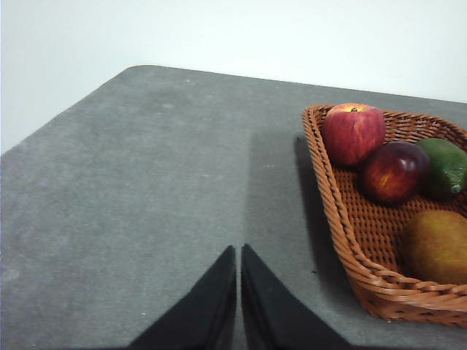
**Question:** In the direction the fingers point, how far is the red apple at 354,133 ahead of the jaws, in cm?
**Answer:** 24.4 centimetres.

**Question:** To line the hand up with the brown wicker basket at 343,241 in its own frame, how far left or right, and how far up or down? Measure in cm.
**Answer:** Right: 6.5 centimetres, down: 4.3 centimetres.

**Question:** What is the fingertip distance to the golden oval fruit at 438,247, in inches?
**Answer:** 7.4 inches.

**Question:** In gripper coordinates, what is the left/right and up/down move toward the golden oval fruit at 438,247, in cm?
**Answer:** Right: 14.3 centimetres, down: 6.3 centimetres.

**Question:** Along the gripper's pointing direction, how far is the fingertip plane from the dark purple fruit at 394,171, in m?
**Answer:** 0.189 metres.

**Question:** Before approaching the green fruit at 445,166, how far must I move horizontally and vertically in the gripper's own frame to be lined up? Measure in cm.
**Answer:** Right: 20.4 centimetres, down: 3.7 centimetres.

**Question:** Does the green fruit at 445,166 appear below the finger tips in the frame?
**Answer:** No.

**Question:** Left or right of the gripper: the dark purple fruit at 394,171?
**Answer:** Right.

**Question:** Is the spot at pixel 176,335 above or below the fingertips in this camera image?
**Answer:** Below.

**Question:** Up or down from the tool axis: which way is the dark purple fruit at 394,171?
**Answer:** Down.

